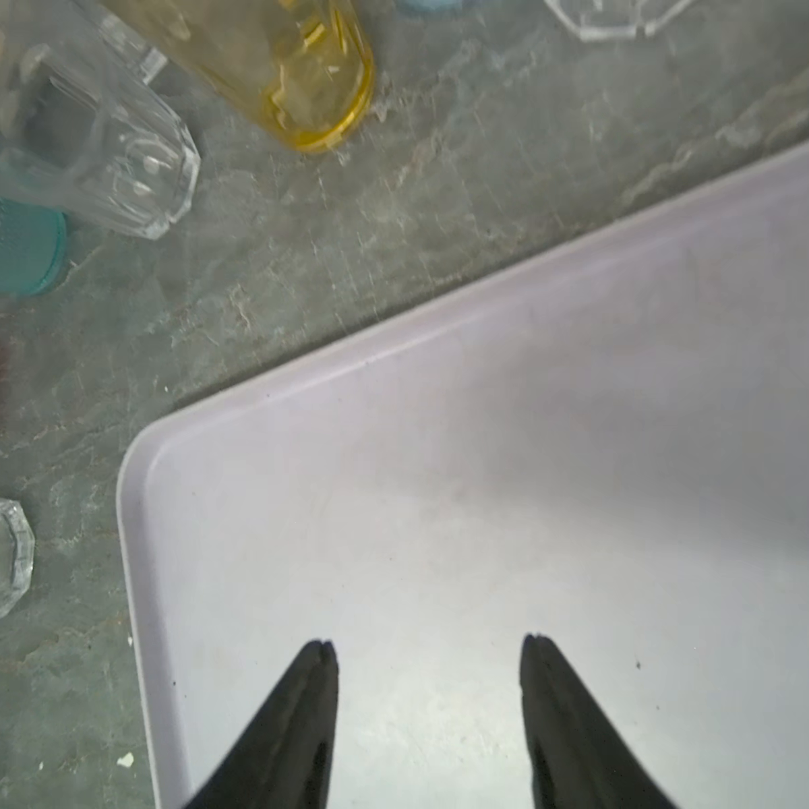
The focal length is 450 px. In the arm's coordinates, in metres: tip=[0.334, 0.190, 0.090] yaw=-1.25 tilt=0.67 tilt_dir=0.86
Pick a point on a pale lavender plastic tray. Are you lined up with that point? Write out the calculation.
Pale lavender plastic tray: pixel (721, 450)
Where the gripper would land if lowered straight down: (503, 565)
Error right in the picture ≈ 0.073 m
Error up in the picture ≈ 0.040 m
Picture right, in the arm's axes = (cos(yaw), sin(yaw)) = (cos(-1.25), sin(-1.25)) = (0.315, -0.949)
Picture up, in the arm's axes = (-sin(yaw), cos(yaw)) = (0.949, 0.315)
Move = error right · picture right + error up · picture up = 0.073 · (0.315, -0.949) + 0.040 · (0.949, 0.315) = (0.061, -0.057) m
Goal = tip + move = (0.334, 0.190) + (0.061, -0.057) = (0.395, 0.133) m
Length of the move = √(0.061² + (-0.057)²) = 0.083 m
Lined up (within 0.02 m)? 0.083 ≥ 0.02, so no
